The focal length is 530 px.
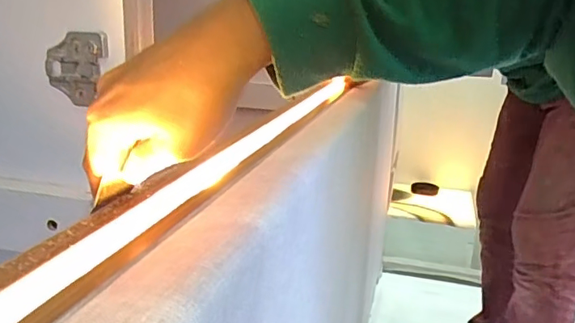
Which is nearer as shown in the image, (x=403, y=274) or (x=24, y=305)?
(x=24, y=305)

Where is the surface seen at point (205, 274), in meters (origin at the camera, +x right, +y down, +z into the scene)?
(-0.046, 0.064, 0.296)

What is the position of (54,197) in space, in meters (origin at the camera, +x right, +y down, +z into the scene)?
(-0.178, 0.027, 0.409)

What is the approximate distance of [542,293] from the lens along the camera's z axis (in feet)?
3.13

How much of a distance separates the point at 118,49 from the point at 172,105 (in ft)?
0.37

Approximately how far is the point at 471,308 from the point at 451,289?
0.11 meters

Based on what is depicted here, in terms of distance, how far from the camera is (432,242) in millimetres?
1814

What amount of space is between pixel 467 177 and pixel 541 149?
41.95 inches

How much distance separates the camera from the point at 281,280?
0.42 m

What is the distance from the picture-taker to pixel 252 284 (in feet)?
1.14

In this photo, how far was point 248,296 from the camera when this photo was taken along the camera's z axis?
0.34 metres

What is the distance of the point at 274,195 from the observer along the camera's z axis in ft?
1.40

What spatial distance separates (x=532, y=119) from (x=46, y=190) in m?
0.96

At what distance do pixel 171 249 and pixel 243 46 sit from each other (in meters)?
0.13

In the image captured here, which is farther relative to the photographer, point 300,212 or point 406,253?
point 406,253

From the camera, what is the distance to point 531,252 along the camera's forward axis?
0.98 metres

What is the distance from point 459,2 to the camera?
0.982ft

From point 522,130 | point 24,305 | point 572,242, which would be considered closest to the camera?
point 24,305

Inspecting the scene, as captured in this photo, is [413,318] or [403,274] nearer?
[413,318]

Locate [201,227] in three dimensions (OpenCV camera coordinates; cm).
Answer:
(-5.7, 4.4, 35.5)

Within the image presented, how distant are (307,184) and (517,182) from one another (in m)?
0.80

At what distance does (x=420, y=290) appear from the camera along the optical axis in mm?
1748

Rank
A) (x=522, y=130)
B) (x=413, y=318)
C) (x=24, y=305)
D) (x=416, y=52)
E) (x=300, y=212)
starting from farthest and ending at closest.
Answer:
1. (x=413, y=318)
2. (x=522, y=130)
3. (x=300, y=212)
4. (x=416, y=52)
5. (x=24, y=305)
